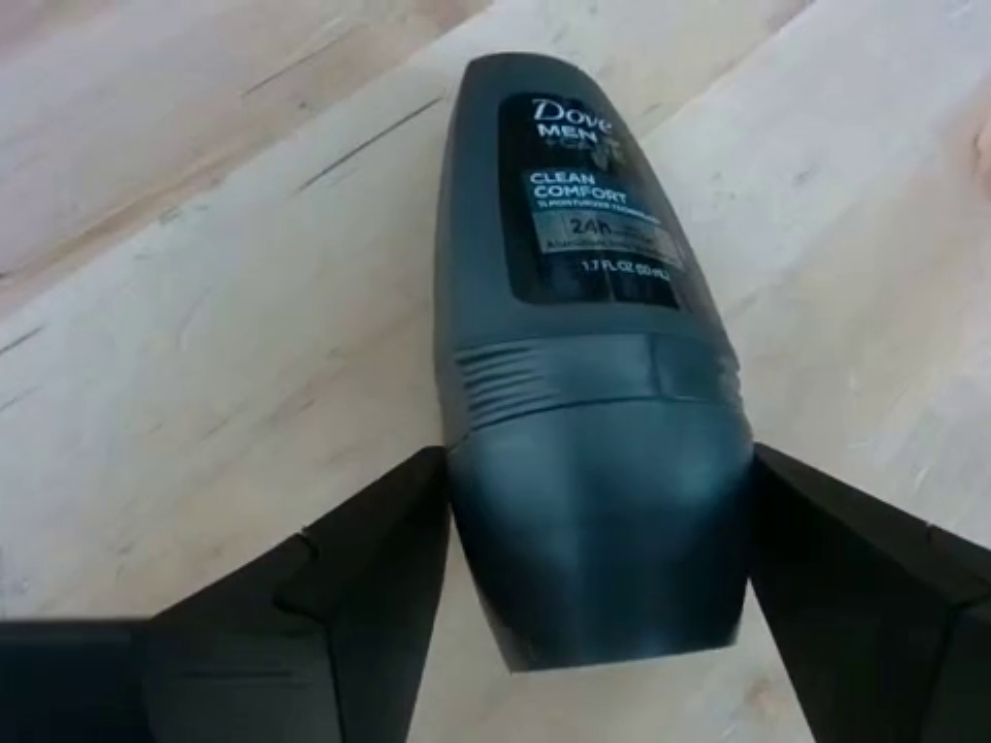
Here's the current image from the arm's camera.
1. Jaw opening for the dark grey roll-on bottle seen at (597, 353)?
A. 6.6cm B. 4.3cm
B.
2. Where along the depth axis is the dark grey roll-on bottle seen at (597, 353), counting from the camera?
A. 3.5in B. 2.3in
A.
